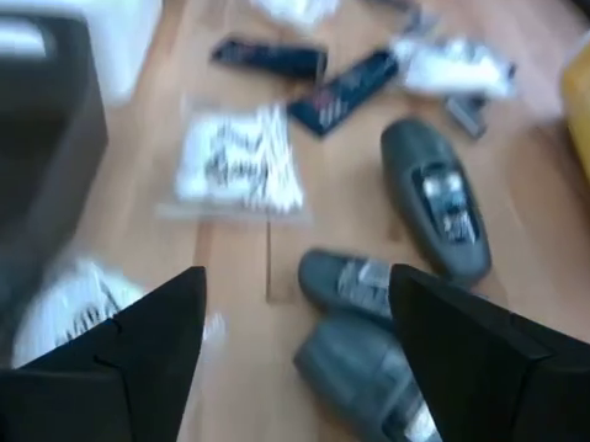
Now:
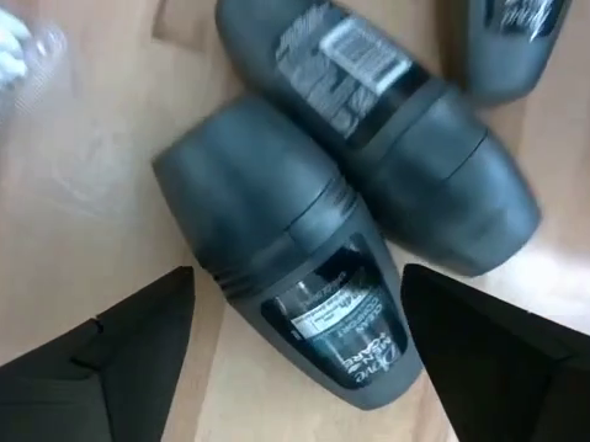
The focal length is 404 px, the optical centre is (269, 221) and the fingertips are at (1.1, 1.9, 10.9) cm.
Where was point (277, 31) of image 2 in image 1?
[334, 278]
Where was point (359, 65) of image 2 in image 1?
[382, 281]
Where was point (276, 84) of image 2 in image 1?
[344, 304]
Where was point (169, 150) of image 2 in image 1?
[301, 349]
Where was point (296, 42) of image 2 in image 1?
[345, 281]
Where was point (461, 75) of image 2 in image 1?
[444, 271]
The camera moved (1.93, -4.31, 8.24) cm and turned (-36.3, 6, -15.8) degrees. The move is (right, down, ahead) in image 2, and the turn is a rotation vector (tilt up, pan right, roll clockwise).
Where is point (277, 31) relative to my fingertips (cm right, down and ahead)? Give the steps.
Match in image 1: (334, 278)
Lens distortion: small
With the camera's turn undone = (334, 278) rotated by (36.3, -6, 15.8) degrees = (314, 20)
Disparity in x = 314 − 277 = 37 px
Pixels from centre = 314 − 269 = 45 px
Depth = (focal length × move right − pixels from centre × move ahead) / disparity = (404 × 1.93 − 45 × 8.24) / 37 = (779.72 − 370.8) / 37 = 408.92 / 37 = 11.1 cm
Right of the camera = (x − centre x) × depth / focal length = (277 − 269) × 11.1 / 404 = 0.2 cm
Down from the camera = (y − centre y) × depth / focal length = (31 − 221) × 11.1 / 404 = -5.2 cm
Offset = (right, down, depth) − fingertips = (0.2, -5.2, 11.1) − (1.1, 1.9, 10.9) = (-0.9, -7.1, 0.2) cm
Between the fingers? no
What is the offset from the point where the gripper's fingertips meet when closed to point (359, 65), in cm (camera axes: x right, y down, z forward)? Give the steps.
Match in image 1: (382, 281)
Lens distortion: small, but the parallax is too slight for a reliable depth
Depth by eye ≈ 11.0 cm
Right of the camera = (x − centre x) × depth / focal length = (359 − 269) × 11.0 / 404 = 2.5 cm
Down from the camera = (y − centre y) × depth / focal length = (65 − 221) × 11.0 / 404 = -4.2 cm
Offset = (right, down, depth) − fingertips = (2.5, -4.2, 11.0) − (1.1, 1.9, 10.9) = (1.4, -6.1, 0.1) cm
Between the fingers? no
